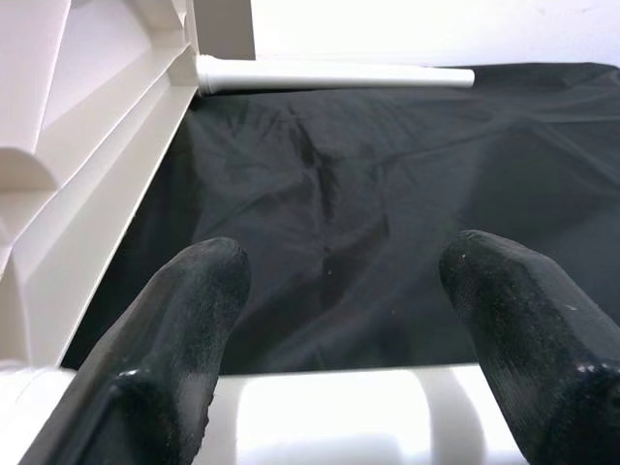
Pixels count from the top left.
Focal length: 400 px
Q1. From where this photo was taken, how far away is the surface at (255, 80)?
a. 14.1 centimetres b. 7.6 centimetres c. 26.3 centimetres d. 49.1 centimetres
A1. d

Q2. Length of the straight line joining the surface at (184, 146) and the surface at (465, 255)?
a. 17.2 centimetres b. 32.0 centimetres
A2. b

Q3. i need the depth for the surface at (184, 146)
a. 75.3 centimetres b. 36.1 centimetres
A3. b

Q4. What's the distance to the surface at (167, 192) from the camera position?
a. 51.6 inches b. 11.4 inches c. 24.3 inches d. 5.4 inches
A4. b

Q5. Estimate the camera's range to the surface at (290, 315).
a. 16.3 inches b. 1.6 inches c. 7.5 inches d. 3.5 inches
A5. c

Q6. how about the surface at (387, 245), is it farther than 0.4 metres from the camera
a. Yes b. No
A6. b

